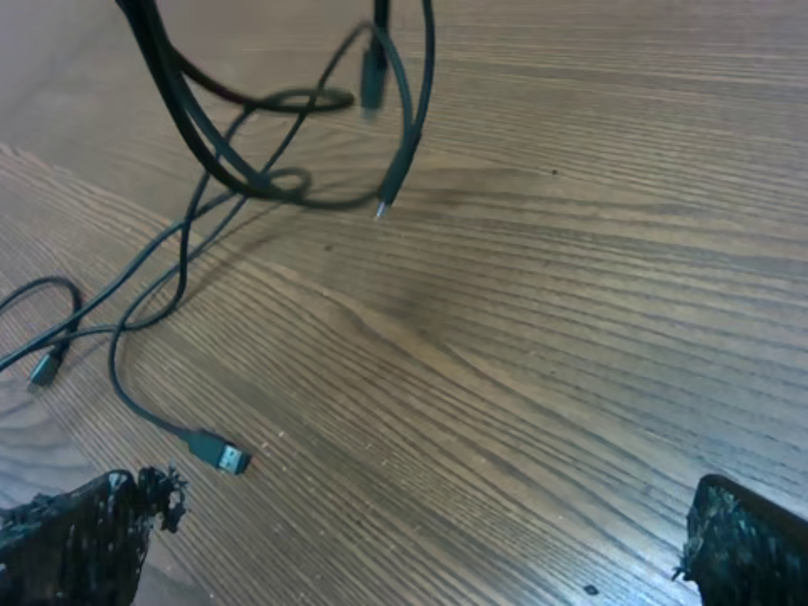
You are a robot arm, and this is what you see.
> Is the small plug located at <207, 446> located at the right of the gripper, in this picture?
No.
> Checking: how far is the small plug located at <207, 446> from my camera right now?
About 30.3 centimetres.
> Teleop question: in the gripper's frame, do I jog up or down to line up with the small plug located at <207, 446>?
Down.
